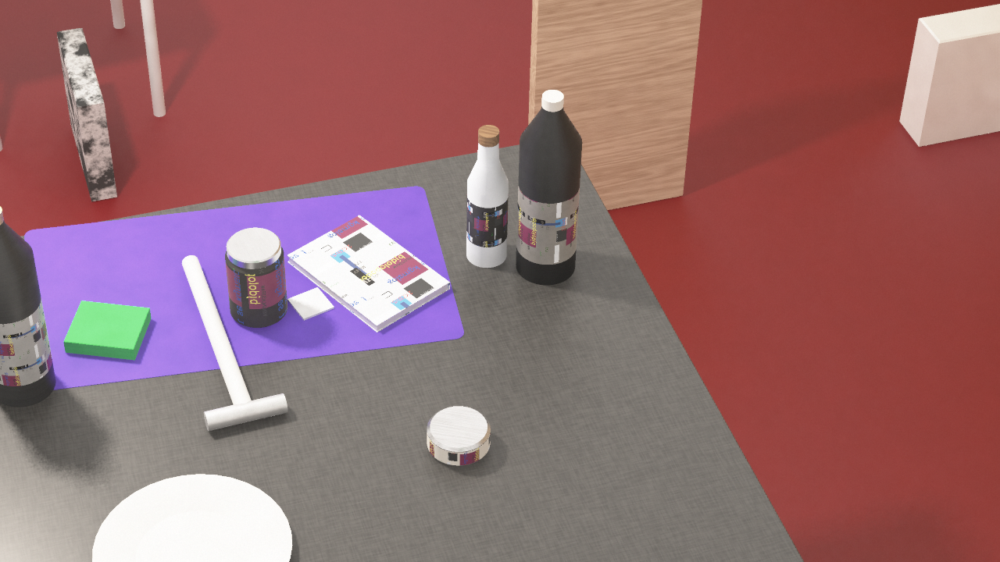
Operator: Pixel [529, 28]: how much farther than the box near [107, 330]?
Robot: Approx. 2.16 m.
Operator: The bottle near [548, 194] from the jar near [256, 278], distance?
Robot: Approx. 0.43 m.
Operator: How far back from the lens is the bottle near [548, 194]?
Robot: Approx. 2.87 m.
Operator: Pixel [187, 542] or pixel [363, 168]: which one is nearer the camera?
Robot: Pixel [187, 542].
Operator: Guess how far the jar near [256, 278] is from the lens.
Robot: Approx. 2.83 m.
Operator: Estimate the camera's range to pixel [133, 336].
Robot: Approx. 2.85 m.
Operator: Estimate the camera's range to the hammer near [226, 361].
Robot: Approx. 2.81 m.
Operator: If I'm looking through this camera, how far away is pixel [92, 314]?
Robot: Approx. 2.88 m.
